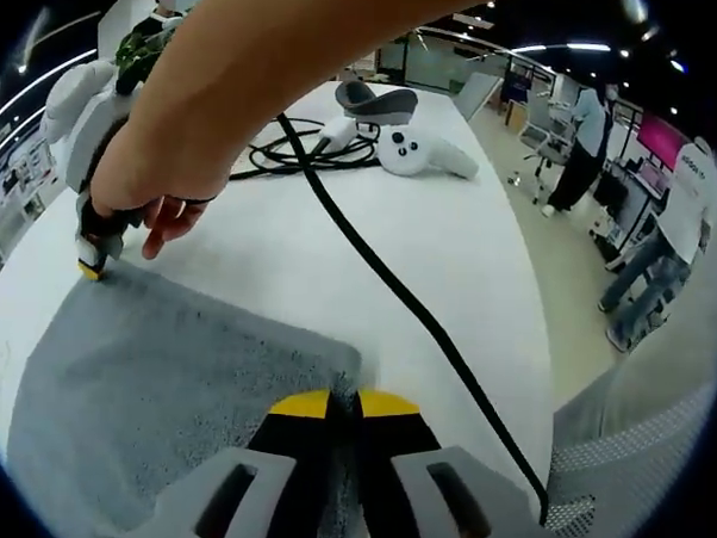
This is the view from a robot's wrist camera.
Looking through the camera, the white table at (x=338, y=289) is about 171mm away.
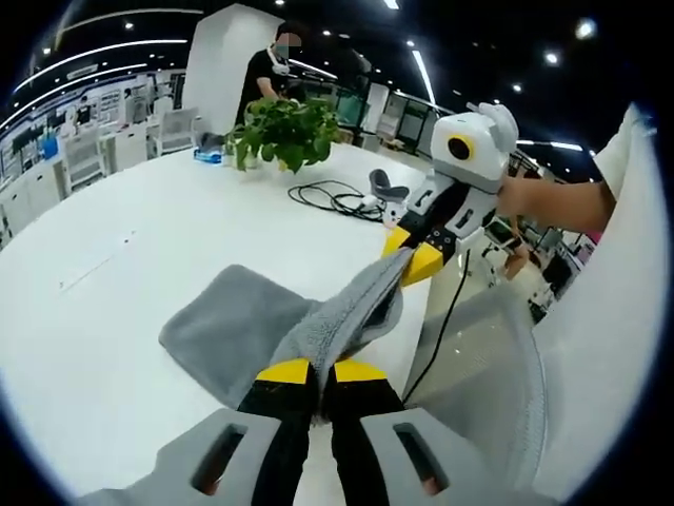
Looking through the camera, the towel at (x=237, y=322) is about 293mm away.
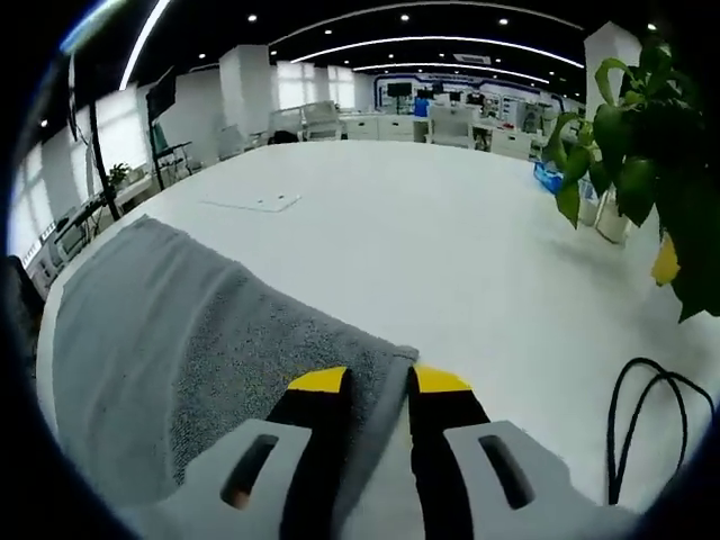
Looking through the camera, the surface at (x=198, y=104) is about 2927mm away.
